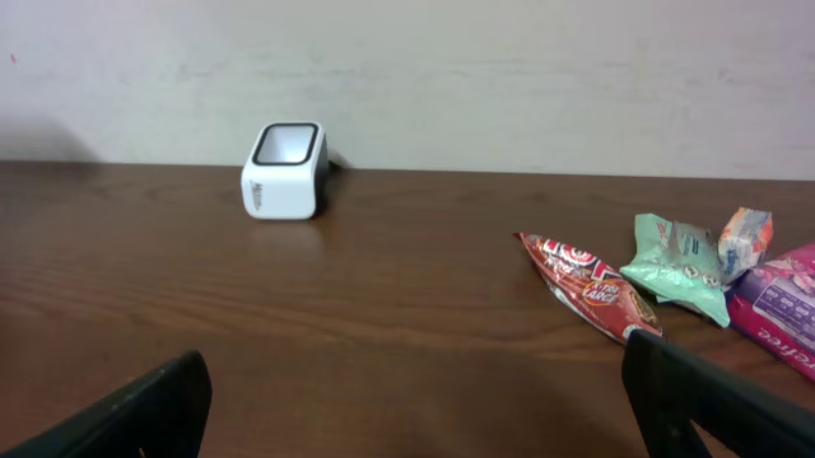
Question: How much does the wrist need to advance for the fingertips to be even with the pink packet at (771,305)?
[A] 0.177 m
[B] 0.093 m
Answer: [A]

Question: how much left or right till im lined up with the pink packet at (771,305)
[A] left: 0.265 m
[B] right: 0.265 m
Answer: [B]

